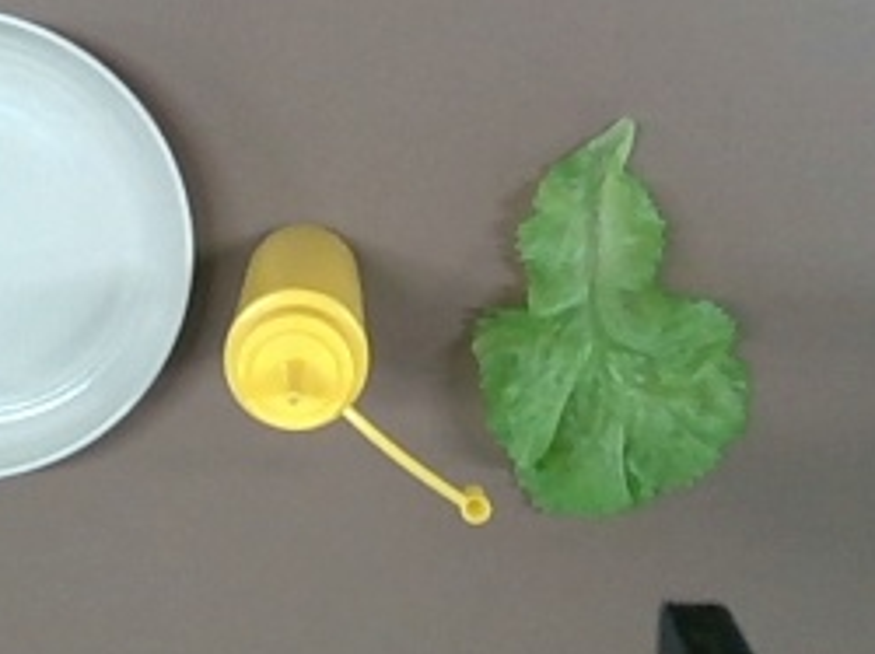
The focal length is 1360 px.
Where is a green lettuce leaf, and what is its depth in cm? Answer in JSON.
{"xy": [614, 379], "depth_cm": 58.2}
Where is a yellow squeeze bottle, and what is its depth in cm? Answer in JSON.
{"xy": [295, 361], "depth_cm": 43.6}
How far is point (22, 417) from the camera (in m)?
0.574
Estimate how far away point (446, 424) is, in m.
0.595
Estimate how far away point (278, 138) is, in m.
0.577
